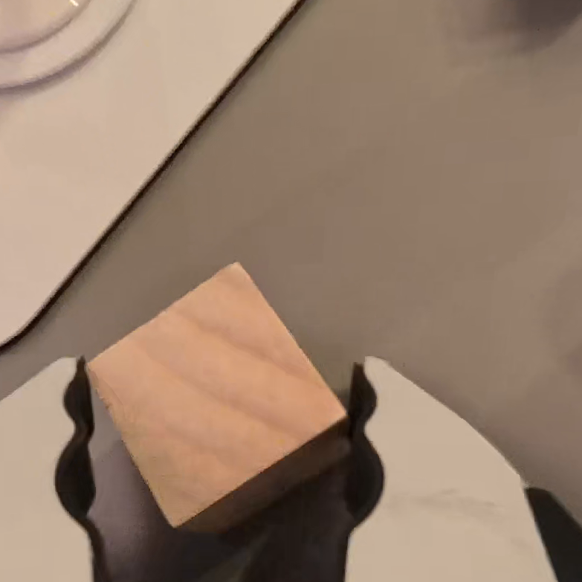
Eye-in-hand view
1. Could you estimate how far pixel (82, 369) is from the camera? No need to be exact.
around 11 centimetres
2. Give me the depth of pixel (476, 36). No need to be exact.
around 19 centimetres
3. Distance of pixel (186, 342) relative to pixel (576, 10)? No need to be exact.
around 14 centimetres
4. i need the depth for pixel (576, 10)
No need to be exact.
around 19 centimetres
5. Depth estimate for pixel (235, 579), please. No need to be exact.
around 13 centimetres
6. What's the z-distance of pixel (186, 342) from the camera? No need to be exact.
around 12 centimetres
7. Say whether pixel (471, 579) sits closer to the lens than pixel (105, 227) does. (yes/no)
yes
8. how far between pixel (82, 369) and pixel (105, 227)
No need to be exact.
around 7 centimetres
